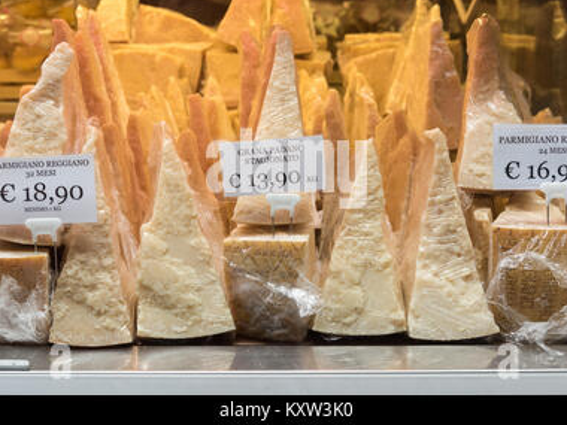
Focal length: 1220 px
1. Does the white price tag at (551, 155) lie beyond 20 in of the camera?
Yes.
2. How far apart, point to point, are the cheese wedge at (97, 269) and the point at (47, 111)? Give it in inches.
About 6.4 in.
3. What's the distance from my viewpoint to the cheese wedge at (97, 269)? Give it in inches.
About 44.8 in.
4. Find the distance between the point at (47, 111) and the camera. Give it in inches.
About 46.1 in.
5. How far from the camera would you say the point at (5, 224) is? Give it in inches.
About 45.0 in.
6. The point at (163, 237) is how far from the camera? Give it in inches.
About 45.0 in.
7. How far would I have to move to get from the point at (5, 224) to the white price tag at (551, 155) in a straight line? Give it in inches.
About 20.5 in.
